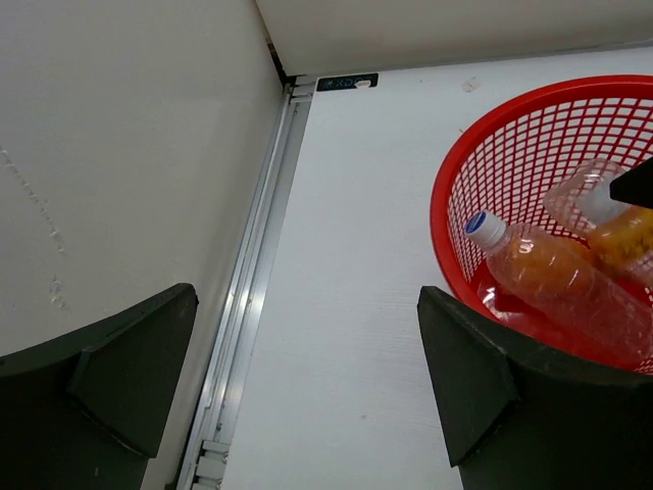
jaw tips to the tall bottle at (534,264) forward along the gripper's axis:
14 cm
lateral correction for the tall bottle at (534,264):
Right by 20 cm
